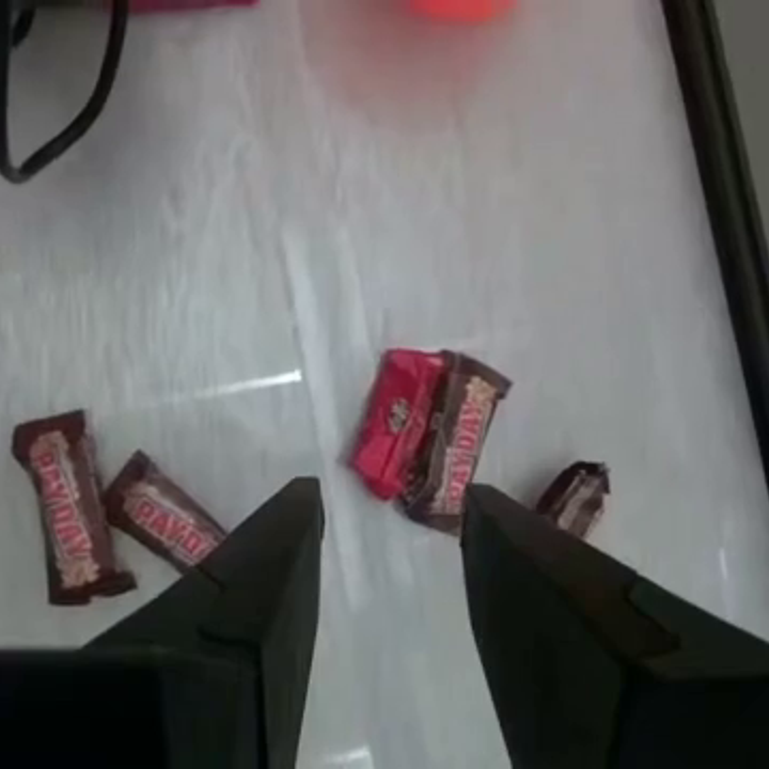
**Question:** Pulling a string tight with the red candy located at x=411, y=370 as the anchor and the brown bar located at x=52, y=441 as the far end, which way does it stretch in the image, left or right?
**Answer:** left

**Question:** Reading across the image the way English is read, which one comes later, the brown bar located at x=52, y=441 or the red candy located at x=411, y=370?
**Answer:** the red candy

